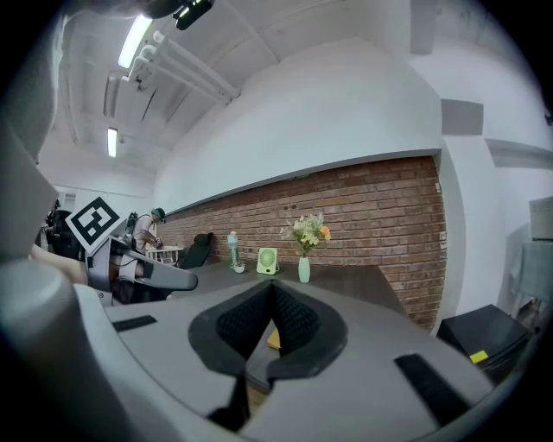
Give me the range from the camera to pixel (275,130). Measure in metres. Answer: 0.98 m
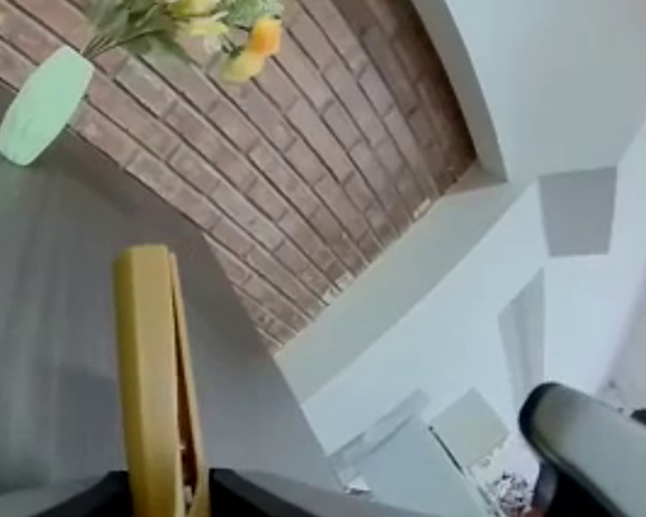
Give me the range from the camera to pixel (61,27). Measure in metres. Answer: 0.45 m
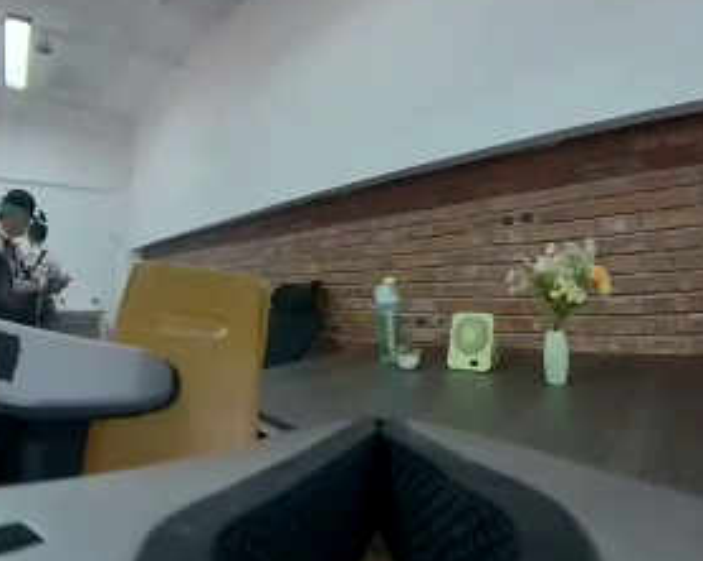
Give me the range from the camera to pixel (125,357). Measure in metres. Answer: 0.16 m
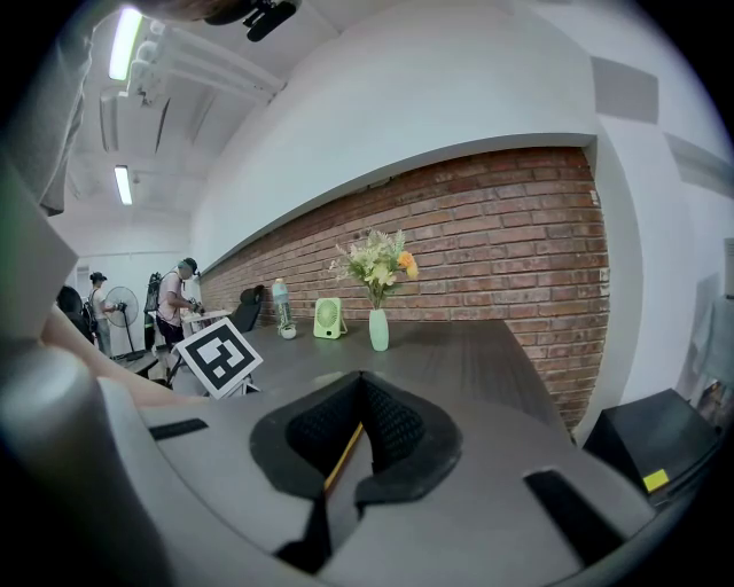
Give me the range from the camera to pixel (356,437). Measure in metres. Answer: 0.21 m
